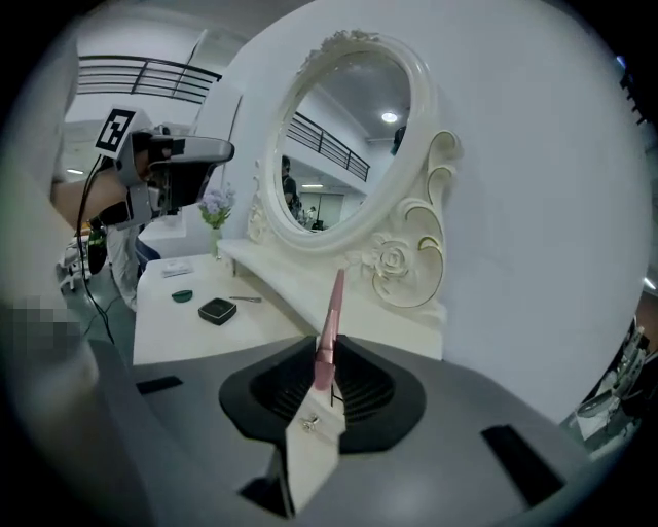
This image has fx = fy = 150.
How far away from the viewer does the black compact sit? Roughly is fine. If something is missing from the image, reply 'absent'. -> Approx. 11 inches
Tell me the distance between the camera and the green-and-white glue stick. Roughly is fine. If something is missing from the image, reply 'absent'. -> absent
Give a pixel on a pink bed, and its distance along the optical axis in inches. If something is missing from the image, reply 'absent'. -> absent
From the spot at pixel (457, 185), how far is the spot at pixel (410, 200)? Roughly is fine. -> Approx. 3 inches
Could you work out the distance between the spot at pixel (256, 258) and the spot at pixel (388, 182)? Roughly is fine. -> Approx. 15 inches
